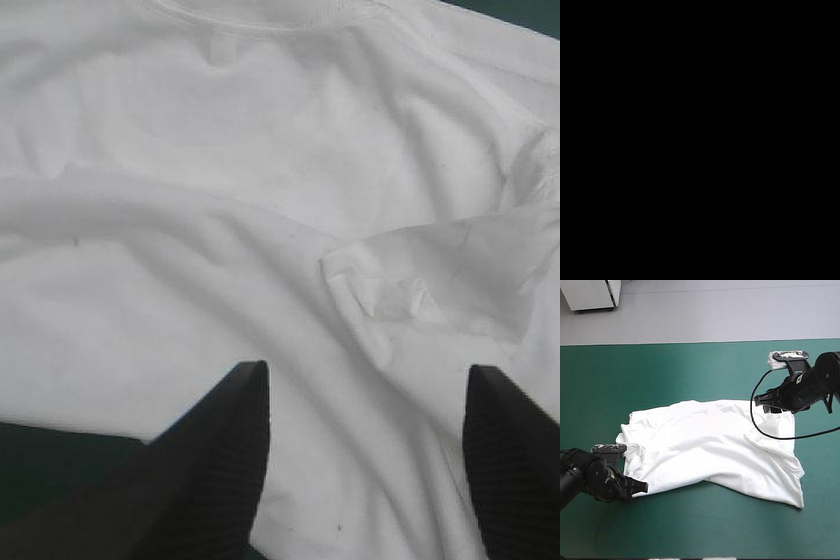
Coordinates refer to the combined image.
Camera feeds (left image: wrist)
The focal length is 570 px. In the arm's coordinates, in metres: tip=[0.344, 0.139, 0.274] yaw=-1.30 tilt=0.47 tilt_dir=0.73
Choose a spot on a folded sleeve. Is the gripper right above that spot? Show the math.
Folded sleeve: at (478, 269)
Going straight down, the gripper lands at: (437, 335)
Gap right in the image ≈ 0.021 m
Gap up in the image ≈ 0.036 m
Image right, in the arm's axes = (cos(yaw), sin(yaw)) = (cos(-1.30), sin(-1.30)) = (0.267, -0.964)
Image up, in the arm's axes = (-sin(yaw), cos(yaw)) = (0.964, 0.267)
Move = gap right · image right + gap up · image up = 0.021 · (0.267, -0.964) + 0.036 · (0.964, 0.267) = (0.040, -0.011) m
New position = tip + move = (0.344, 0.139) + (0.040, -0.011) = (0.384, 0.128) m
Length of the move = √(0.040² + (-0.011)²) = 0.041 m
Lined up (within 0.02 m)? 0.041 ≥ 0.02, so no
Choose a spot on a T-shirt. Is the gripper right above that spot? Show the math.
T-shirt: at (281, 175)
Going straight down, the gripper lands at: (437, 335)
Gap right in the image ≈ -0.086 m
Gap up in the image ≈ 0.085 m
Image right, in the arm's axes = (cos(yaw), sin(yaw)) = (cos(-1.30), sin(-1.30)) = (0.267, -0.964)
Image up, in the arm's axes = (-sin(yaw), cos(yaw)) = (0.964, 0.267)
Move = gap right · image right + gap up · image up = -0.086 · (0.267, -0.964) + 0.085 · (0.964, 0.267) = (0.059, 0.106) m
New position = tip + move = (0.344, 0.139) + (0.059, 0.106) = (0.403, 0.245) m
Length of the move = √(0.059² + 0.106²) = 0.121 m
Lined up (within 0.02 m)? 0.121 ≥ 0.02, so no
